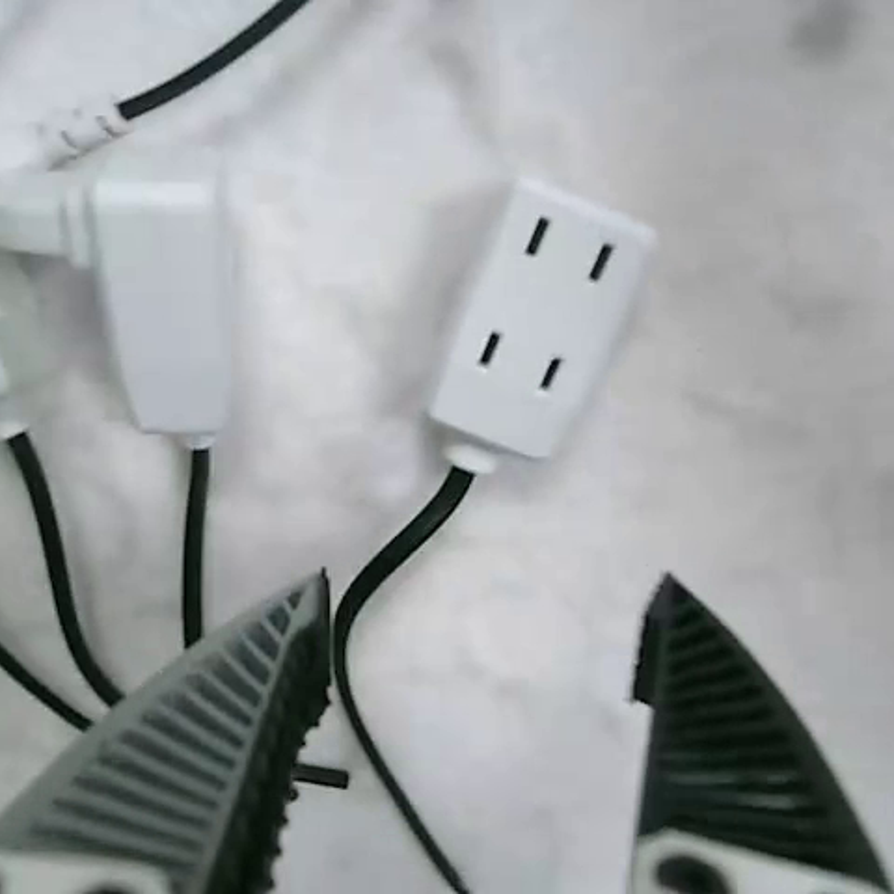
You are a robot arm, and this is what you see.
Judging by the image, how wide do you think the white two-socket outlet block at (563, 261) is? (Unit: cm) 2.9 cm
how long is the thing, the white two-socket outlet block at (563, 261)
(Unit: cm) 4.7 cm
